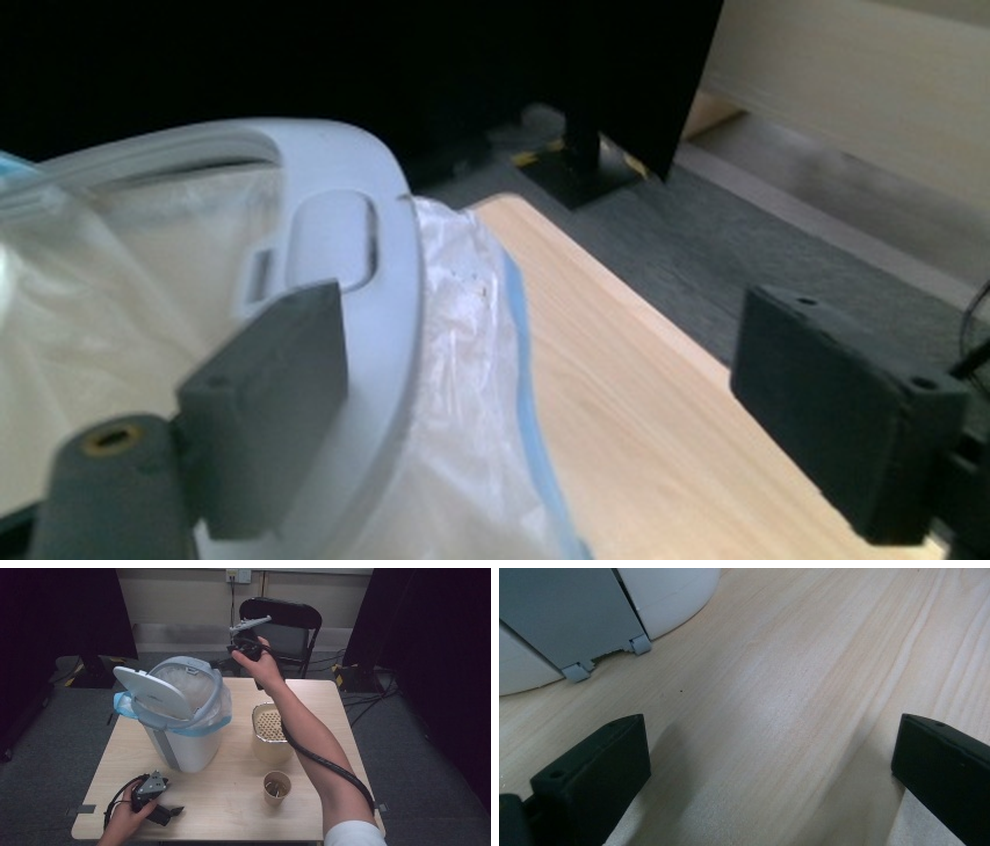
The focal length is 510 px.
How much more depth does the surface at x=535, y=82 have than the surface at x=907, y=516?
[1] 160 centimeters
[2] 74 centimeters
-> 1
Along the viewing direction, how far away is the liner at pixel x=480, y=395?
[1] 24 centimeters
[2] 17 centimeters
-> 2
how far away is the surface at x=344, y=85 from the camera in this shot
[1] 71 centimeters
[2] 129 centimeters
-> 2
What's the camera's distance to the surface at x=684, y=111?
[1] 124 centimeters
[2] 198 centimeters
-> 1
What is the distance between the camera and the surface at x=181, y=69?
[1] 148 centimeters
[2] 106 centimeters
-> 2
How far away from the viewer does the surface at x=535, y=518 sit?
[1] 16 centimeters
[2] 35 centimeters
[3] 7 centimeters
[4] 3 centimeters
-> 1
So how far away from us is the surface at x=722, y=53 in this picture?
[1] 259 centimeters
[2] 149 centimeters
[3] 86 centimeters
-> 2
